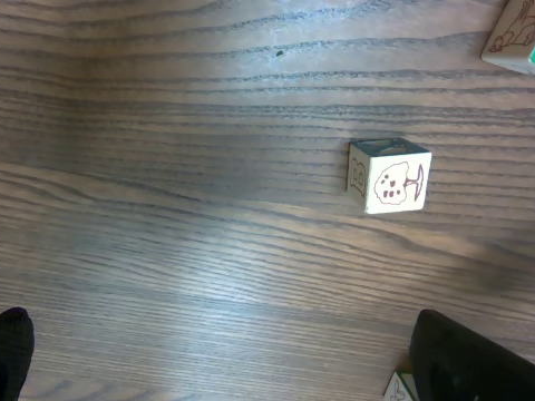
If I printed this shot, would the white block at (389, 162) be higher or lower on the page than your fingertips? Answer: higher
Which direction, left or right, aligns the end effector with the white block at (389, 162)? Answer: right
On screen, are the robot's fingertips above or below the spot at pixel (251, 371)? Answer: above
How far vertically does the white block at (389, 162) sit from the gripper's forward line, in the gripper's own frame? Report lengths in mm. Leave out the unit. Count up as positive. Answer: 13
